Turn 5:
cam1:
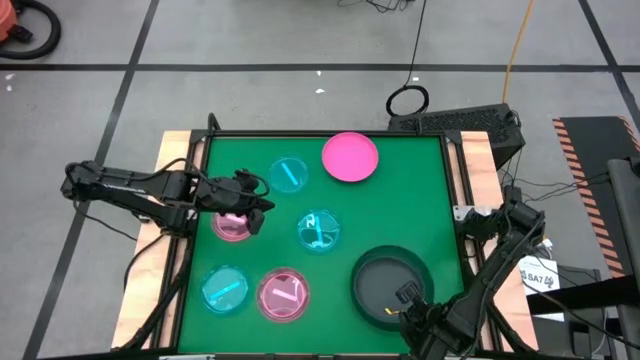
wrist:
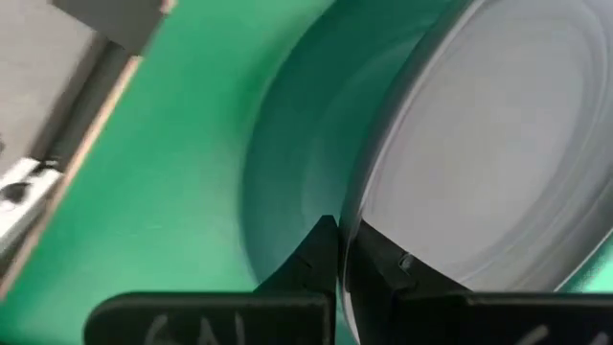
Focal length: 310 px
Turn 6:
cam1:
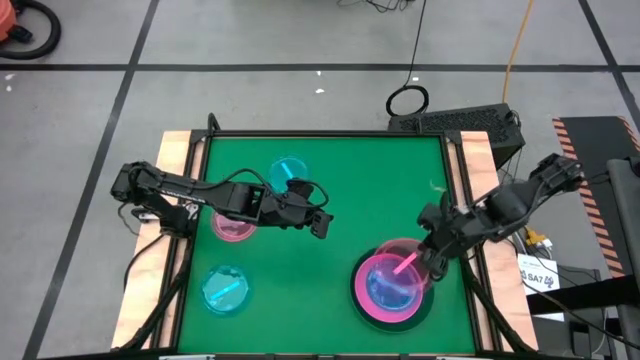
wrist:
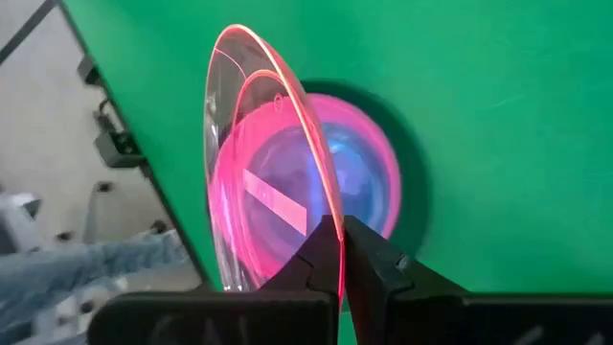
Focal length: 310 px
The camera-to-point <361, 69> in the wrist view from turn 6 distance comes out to 34.5 cm.
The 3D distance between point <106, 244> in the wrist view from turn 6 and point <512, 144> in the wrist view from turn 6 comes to 102.5 cm.
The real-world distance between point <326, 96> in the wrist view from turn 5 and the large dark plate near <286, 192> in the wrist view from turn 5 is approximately 5.2 cm.
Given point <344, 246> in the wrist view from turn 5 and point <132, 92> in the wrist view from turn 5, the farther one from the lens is point <132, 92> in the wrist view from turn 5.
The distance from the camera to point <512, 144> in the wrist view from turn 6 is 30.2 cm.
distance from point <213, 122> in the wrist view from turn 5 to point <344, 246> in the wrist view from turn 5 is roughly 9.4 cm
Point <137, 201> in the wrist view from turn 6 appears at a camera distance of 140.7 cm.
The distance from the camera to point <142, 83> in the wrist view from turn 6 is 43.6 cm.
